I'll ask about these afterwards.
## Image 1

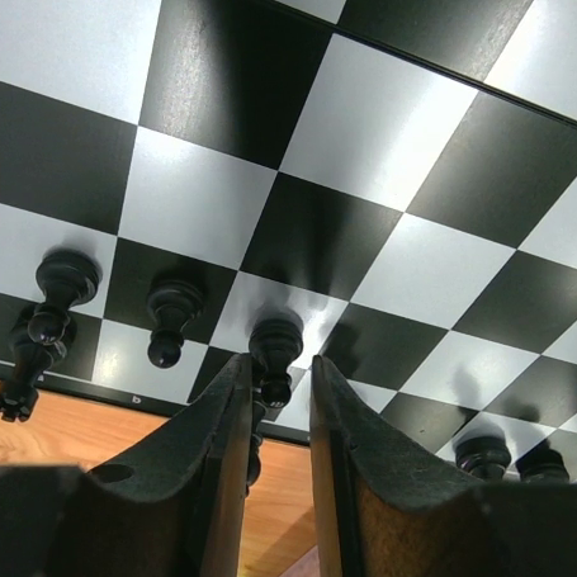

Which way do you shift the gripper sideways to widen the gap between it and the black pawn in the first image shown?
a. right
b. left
a.
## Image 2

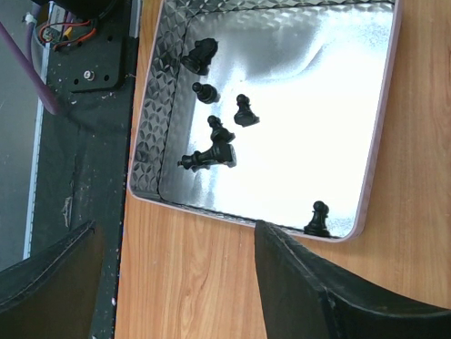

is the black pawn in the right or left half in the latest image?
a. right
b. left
a.
